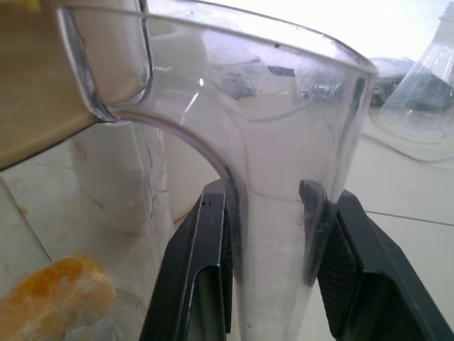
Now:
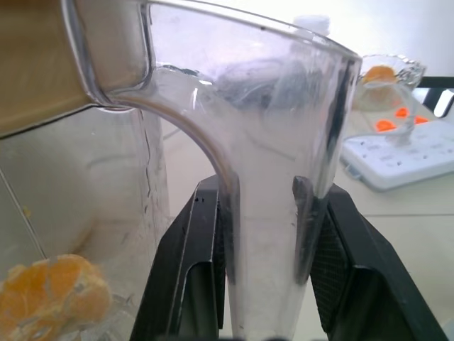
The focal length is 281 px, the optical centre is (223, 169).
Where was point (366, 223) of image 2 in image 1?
on the gripper
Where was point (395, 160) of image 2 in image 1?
out of view
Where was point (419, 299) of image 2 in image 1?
on the gripper
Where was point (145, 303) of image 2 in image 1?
on the gripper
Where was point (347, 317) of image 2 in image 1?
on the gripper
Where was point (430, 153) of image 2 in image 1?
out of view
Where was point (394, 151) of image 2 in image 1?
out of view
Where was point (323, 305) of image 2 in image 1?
on the gripper
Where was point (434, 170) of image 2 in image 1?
out of view
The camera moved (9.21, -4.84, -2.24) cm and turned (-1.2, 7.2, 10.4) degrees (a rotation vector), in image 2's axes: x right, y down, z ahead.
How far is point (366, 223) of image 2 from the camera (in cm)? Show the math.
Match in image 1: it moves with the camera, so can't triangulate
Depth ≈ 6.7 cm
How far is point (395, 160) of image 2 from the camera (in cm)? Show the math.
Match in image 1: out of view, so can't triangulate
Depth ≈ 34.7 cm
